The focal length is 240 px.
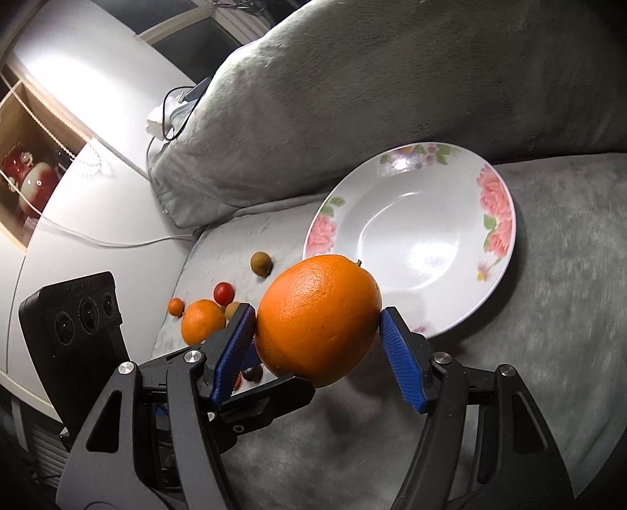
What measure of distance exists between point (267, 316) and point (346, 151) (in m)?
0.185

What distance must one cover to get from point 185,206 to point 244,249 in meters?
0.210

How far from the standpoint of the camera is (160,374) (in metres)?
0.066

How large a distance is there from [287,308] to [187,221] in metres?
0.452

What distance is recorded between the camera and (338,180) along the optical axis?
282 mm

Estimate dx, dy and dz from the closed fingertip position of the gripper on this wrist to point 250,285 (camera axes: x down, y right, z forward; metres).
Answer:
(0.013, -0.085, 0.178)

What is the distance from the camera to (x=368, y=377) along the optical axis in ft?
0.509

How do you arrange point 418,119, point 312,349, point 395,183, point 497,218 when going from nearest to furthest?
point 312,349, point 497,218, point 418,119, point 395,183

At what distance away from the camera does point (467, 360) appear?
4.69 inches

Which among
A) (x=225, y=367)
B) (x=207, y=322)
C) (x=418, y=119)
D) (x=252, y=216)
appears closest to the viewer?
(x=225, y=367)

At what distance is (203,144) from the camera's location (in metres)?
0.274

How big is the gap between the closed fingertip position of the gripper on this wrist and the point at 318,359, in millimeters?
33

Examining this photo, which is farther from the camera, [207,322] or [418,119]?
[207,322]

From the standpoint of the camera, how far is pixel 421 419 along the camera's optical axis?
115mm

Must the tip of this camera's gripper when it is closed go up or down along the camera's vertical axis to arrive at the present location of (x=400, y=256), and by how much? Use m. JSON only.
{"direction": "up", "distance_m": 0.029}

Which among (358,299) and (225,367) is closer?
(225,367)

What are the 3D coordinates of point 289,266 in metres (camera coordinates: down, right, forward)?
(0.021, -0.030, 0.278)

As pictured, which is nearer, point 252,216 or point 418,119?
point 418,119

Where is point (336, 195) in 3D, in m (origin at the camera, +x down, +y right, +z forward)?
(-0.053, 0.022, 0.242)

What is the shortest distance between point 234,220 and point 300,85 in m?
0.323

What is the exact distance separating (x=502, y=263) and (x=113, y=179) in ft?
2.145

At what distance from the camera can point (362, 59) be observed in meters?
0.140

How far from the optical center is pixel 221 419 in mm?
78

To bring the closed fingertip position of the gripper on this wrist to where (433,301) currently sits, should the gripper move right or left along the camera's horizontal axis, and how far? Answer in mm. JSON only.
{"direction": "right", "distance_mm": 77}

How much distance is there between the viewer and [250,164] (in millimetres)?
286

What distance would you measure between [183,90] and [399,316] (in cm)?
49.5

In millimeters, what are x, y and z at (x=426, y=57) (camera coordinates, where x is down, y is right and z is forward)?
(-139, 82, 121)
